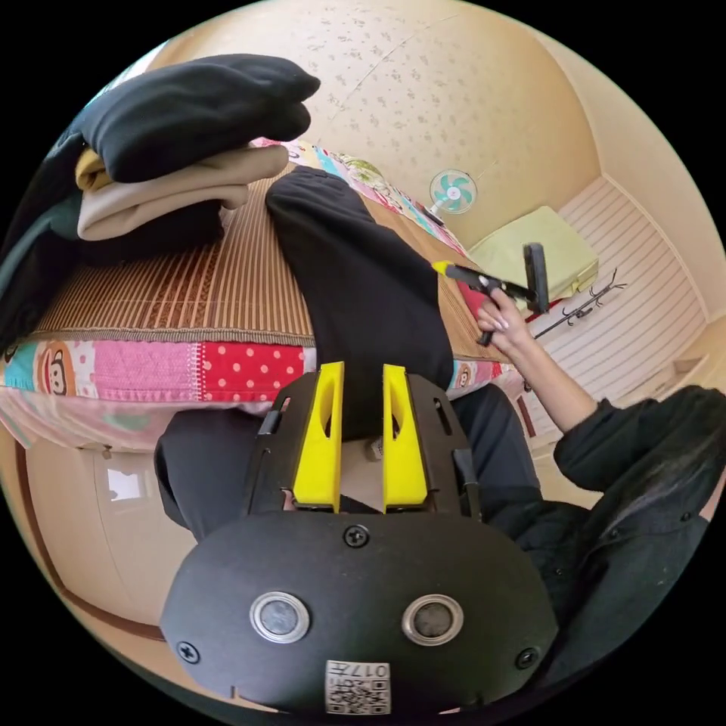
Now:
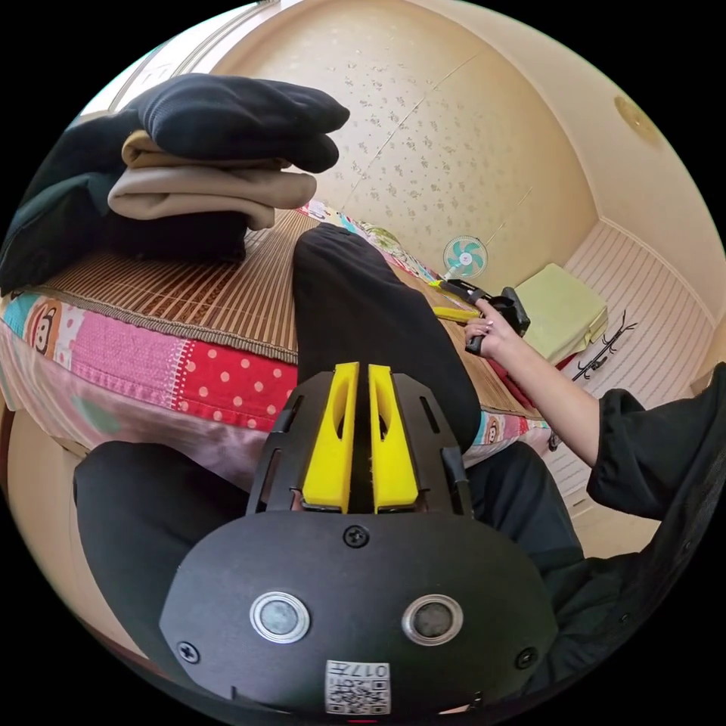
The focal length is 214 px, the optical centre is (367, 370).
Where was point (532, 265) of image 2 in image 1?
[525, 205]
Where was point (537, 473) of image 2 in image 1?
[503, 413]
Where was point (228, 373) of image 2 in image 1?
[238, 363]
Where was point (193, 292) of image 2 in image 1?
[185, 289]
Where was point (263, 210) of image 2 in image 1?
[236, 190]
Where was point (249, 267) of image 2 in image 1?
[231, 242]
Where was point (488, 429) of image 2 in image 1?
[459, 375]
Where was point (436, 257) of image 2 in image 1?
[422, 188]
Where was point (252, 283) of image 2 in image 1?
[237, 265]
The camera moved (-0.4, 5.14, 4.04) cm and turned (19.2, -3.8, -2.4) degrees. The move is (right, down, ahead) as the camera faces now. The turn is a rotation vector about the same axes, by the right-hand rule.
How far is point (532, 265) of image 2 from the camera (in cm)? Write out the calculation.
In image 1: (525, 205)
Lens distortion: too large to triangulate
Estimated depth ≈ 176.8 cm
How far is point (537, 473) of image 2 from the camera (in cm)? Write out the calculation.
In image 1: (503, 413)
Lens distortion: too large to triangulate
Estimated depth ≈ 35.5 cm
